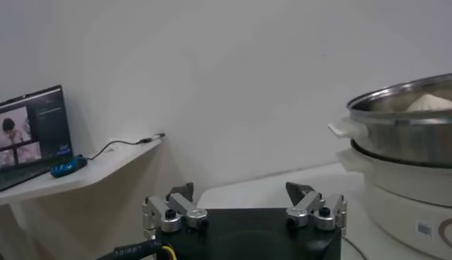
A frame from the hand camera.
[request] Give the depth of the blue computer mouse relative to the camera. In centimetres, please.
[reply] 55.5
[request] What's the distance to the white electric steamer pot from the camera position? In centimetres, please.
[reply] 31.1
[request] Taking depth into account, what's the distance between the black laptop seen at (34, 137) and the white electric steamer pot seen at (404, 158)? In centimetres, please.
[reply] 100.5
